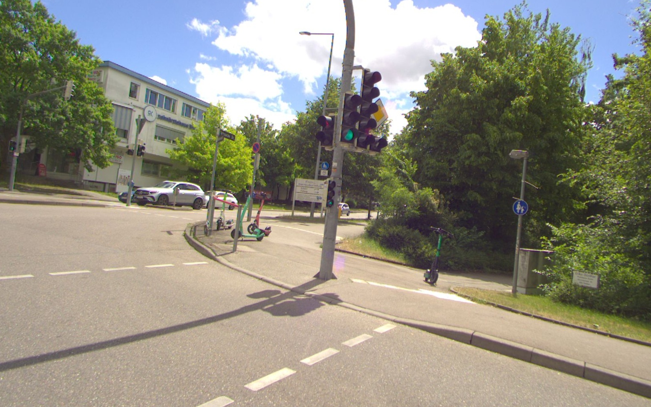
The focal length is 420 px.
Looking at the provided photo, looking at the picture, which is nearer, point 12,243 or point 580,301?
point 12,243

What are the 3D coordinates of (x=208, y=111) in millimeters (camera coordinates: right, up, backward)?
(-12153, 9340, -44617)

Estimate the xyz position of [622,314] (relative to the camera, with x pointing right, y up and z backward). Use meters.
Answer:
(6.60, -2.38, -9.05)

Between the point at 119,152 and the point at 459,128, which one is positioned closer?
the point at 459,128

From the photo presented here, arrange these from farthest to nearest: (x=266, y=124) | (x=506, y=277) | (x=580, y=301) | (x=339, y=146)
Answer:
(x=266, y=124) > (x=506, y=277) > (x=580, y=301) > (x=339, y=146)

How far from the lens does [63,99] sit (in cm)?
2702

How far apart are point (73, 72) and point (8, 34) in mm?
3831

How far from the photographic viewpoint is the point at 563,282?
35.8ft

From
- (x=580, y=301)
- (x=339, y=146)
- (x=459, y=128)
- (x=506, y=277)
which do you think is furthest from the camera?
(x=459, y=128)

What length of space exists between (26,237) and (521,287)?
1245cm

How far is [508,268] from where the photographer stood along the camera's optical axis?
66.8 feet

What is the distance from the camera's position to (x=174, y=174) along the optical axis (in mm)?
42934

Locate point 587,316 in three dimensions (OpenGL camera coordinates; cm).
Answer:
(511, -211, -798)

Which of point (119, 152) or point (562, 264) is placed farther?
point (119, 152)

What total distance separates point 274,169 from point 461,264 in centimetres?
3939

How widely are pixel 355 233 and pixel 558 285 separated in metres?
9.48

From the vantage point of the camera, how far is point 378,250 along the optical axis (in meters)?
15.7

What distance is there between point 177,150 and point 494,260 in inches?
1347

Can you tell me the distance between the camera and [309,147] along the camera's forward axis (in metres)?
24.3

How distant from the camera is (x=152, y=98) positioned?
45.2 metres

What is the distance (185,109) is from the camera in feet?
147

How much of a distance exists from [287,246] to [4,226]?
641cm

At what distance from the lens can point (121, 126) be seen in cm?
3724
